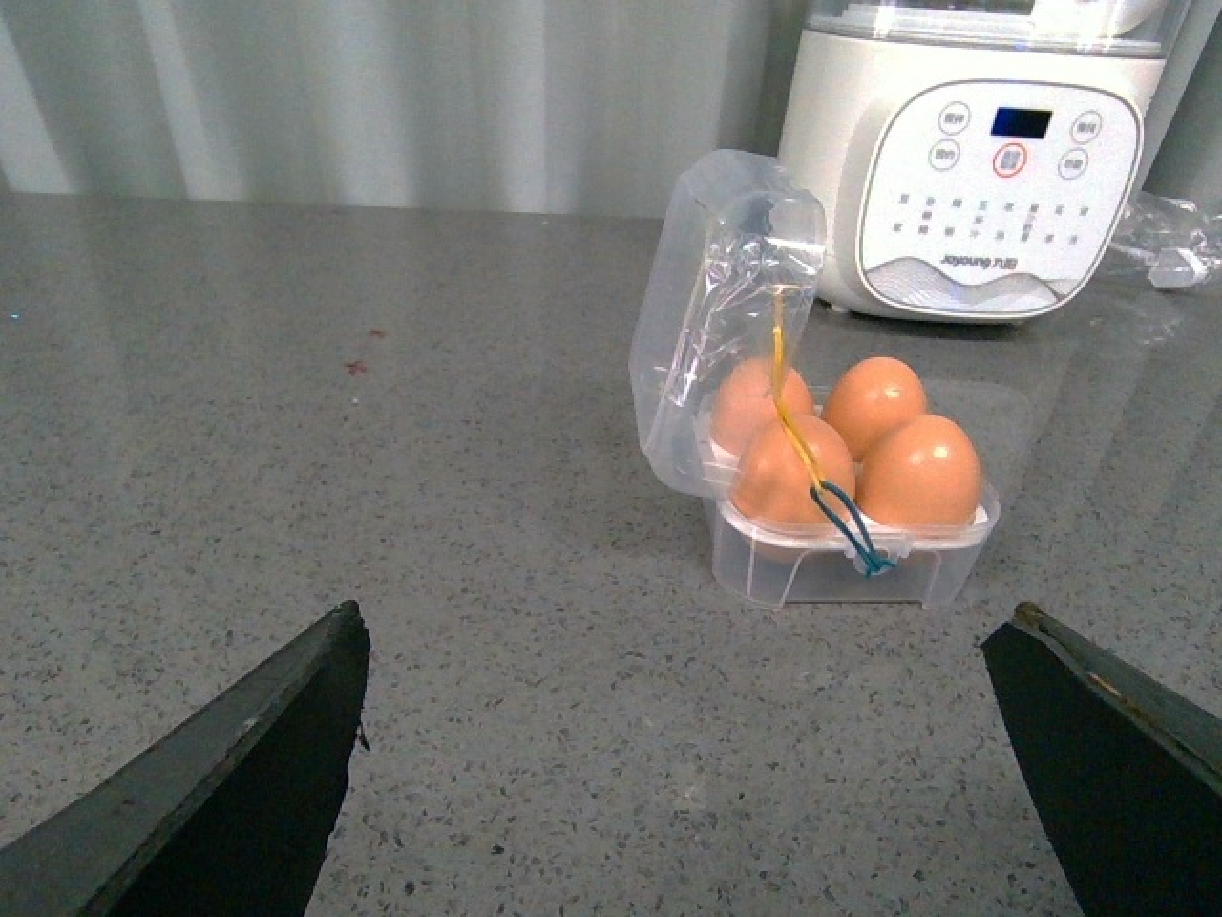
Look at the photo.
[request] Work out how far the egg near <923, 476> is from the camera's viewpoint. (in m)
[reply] Around 0.247 metres.
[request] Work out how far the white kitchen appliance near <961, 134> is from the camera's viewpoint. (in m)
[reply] Around 0.416 metres.
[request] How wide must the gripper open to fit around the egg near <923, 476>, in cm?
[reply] Around 3.8 centimetres.
